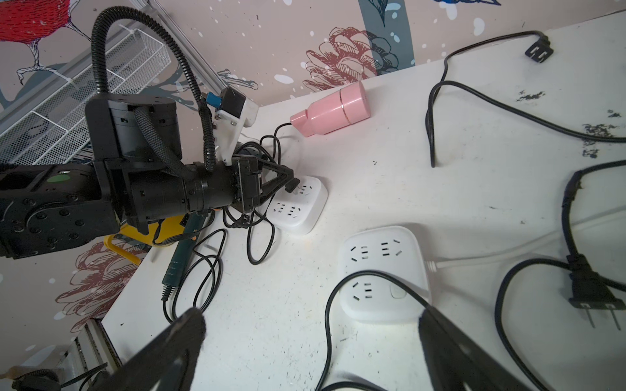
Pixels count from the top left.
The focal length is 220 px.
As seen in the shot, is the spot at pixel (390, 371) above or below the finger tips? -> below
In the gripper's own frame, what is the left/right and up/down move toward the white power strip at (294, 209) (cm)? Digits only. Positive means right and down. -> -3.1, 10.1
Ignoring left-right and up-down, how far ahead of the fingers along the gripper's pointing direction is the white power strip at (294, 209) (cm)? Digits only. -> 25.7
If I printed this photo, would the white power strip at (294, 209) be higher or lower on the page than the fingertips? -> higher
